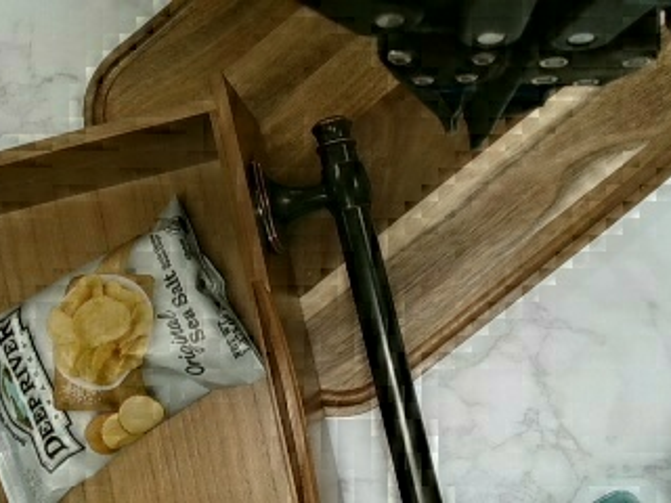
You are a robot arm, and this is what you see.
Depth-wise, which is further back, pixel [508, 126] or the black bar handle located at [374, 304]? Pixel [508, 126] is farther.
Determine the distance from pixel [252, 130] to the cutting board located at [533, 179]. It comes to 19 cm.
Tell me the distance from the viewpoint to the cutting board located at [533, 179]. Roughly 43 cm.
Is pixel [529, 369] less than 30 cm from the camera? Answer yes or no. No
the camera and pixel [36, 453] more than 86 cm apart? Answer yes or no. No
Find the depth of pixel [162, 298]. Roughly 38 cm from the viewpoint.
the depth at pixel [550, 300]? It's 43 cm away.
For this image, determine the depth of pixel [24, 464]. Pixel [24, 464] sits about 39 cm away.
